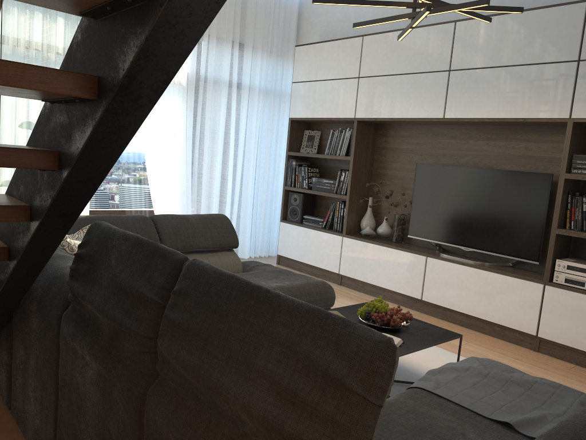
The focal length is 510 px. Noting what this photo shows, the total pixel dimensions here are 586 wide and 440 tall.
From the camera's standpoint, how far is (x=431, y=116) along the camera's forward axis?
4349mm

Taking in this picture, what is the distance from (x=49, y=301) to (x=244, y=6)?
15.3ft

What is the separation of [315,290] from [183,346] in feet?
7.86

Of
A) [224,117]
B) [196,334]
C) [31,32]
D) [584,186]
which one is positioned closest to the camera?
[196,334]

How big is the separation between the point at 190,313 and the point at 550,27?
3.58 meters

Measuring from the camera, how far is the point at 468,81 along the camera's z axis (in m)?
4.09

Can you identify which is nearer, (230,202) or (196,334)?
(196,334)

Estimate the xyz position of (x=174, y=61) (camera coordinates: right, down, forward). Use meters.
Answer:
(-0.24, -0.31, 1.01)

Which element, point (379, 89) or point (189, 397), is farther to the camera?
point (379, 89)

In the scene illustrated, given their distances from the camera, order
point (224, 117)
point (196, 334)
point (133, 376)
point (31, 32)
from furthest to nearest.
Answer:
point (224, 117)
point (31, 32)
point (133, 376)
point (196, 334)

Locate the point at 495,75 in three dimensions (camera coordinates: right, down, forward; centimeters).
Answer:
(156, -112, 392)

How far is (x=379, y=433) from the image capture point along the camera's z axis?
1.62 meters

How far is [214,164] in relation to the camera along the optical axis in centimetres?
554

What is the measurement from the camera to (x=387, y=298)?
4766 millimetres

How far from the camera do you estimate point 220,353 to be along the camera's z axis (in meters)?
1.03

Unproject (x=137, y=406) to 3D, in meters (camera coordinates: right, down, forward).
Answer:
(-0.38, 0.46, 1.26)

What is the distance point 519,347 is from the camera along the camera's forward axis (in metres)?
3.80

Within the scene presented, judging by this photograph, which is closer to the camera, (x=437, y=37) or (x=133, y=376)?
(x=133, y=376)

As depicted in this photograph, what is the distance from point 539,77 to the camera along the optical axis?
3.67 m

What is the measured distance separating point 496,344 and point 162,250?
3.22 metres

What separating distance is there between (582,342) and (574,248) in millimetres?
718

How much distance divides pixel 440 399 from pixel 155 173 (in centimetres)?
381

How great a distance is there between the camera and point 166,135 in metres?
5.04
